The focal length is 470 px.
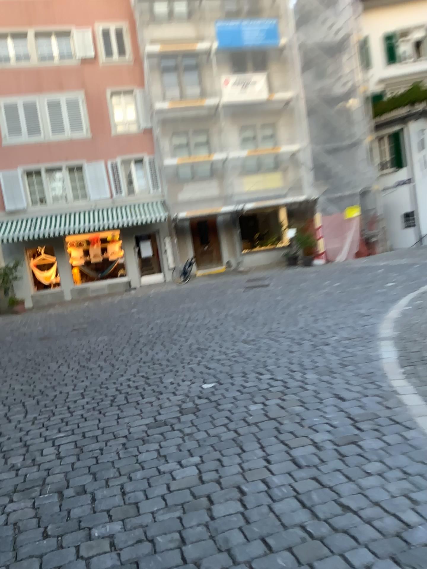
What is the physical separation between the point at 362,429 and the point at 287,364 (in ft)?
5.71

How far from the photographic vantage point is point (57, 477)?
296 centimetres

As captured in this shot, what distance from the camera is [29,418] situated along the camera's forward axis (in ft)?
13.6

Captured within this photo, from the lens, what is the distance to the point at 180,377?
15.8 ft

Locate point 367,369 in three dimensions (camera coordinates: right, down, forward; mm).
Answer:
(1434, 842, 4387)

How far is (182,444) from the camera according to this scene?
3230 millimetres

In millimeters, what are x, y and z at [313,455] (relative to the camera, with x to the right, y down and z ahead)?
(606, 1064, 2832)

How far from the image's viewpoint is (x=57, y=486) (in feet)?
9.34

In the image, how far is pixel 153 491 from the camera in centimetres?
266

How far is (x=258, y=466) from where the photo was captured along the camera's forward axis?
2.78 metres

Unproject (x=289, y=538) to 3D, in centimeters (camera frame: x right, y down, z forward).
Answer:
(34, 116, 210)

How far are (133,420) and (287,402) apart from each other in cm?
124

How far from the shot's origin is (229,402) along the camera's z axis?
3959mm

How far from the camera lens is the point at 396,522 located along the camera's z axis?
2.12 m

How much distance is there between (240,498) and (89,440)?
1478mm
